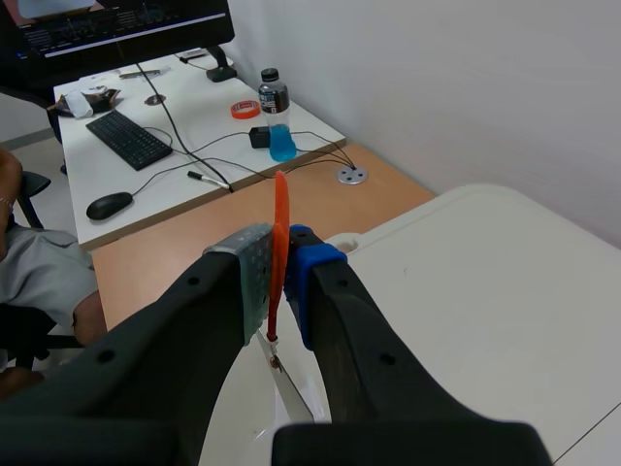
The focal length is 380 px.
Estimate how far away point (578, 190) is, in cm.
56.8
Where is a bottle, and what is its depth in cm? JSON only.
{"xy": [277, 116], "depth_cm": 92.0}
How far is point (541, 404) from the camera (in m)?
0.305
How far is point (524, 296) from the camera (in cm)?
38.1
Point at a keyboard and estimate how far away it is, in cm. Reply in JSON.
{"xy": [131, 139], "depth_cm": 111.9}
